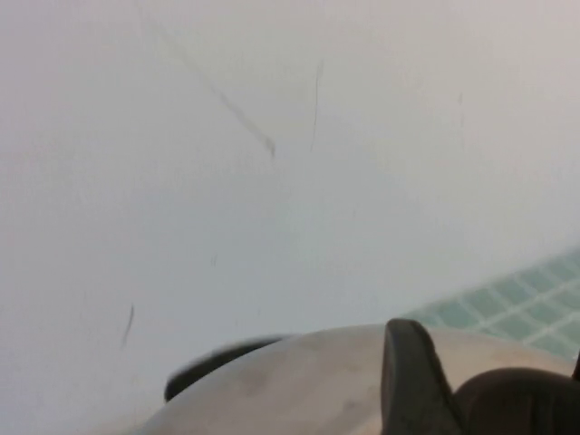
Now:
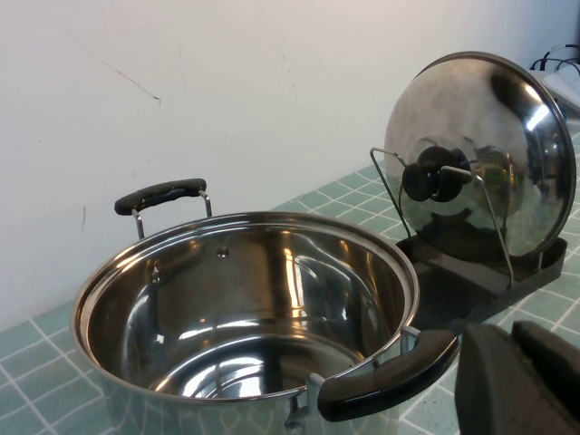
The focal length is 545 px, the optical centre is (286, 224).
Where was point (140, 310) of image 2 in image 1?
out of view
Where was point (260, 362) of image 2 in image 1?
out of view
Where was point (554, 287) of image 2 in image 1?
out of view
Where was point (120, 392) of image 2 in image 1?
out of view
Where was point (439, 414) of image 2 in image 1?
out of view
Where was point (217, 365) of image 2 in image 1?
out of view
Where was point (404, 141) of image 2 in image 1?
out of view
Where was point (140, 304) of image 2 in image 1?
out of view
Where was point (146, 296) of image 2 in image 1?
out of view
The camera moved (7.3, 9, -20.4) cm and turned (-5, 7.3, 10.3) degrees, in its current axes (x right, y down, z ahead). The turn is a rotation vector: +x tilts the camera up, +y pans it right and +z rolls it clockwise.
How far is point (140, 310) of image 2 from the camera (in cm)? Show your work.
Same point in image 1: out of view, so can't triangulate
Estimated depth ≈ 43.8 cm
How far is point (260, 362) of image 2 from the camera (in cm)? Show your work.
Same point in image 1: out of view, so can't triangulate
Estimated depth ≈ 48.4 cm
